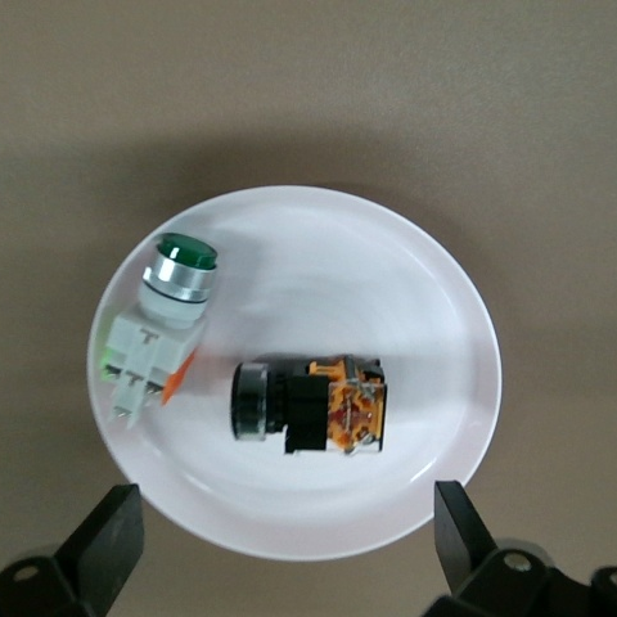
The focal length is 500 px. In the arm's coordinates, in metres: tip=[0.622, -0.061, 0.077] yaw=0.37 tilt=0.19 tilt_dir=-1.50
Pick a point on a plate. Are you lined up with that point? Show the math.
Plate: at (327, 273)
Where the gripper would land: (300, 415)
Gap right in the image ≈ 0.011 m
Gap up in the image ≈ 0.055 m
Image right, in the arm's axes = (cos(yaw), sin(yaw)) = (cos(0.37), sin(0.37)) = (0.932, 0.362)
Image up, in the arm's axes = (-sin(yaw), cos(yaw)) = (-0.362, 0.932)
Move = gap right × image right + gap up × image up = 0.011 × (0.932, 0.362) + 0.055 × (-0.362, 0.932) = (-0.010, 0.055) m
Goal = tip + move = (0.622, -0.061) + (-0.010, 0.055) = (0.612, -0.006) m
Distance to move = √((-0.010)² + 0.055²) = 0.056 m
Lined up (within 0.02 m)? 0.056 ≥ 0.02, so no
